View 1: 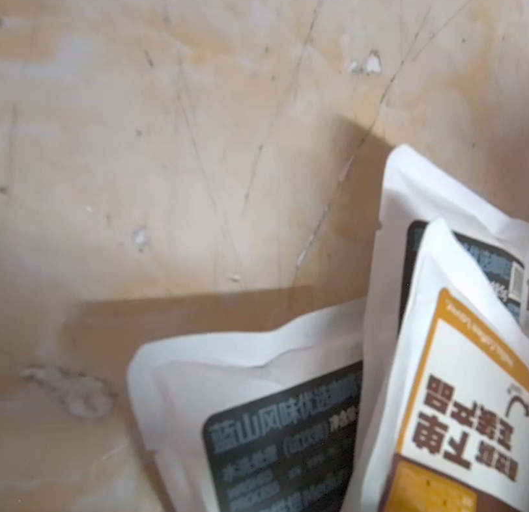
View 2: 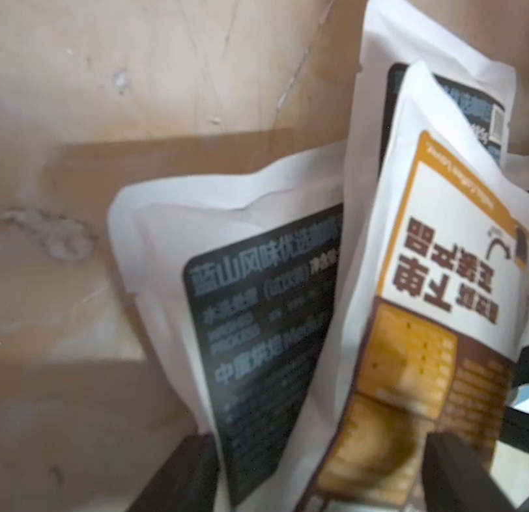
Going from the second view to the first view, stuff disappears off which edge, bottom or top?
bottom

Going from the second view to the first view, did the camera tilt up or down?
up

